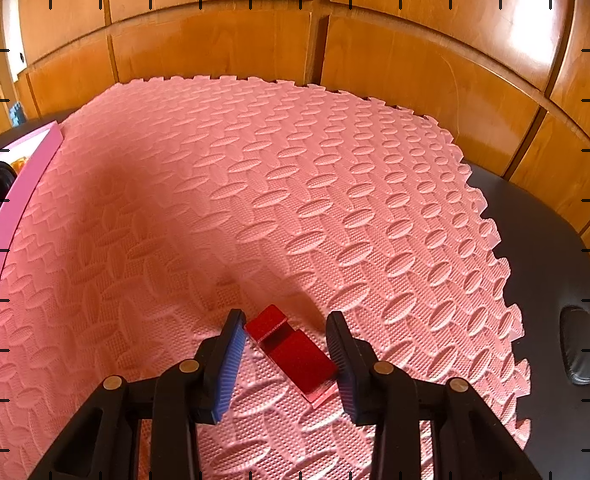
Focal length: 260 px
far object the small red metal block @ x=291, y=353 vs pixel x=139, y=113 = Pixel x=139, y=113
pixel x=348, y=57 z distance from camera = 0.303 m
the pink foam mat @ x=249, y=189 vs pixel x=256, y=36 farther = Pixel x=256, y=36
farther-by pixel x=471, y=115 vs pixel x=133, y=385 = 0.248 m
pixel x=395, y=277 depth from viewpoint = 0.155 m
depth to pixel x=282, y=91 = 0.316 m
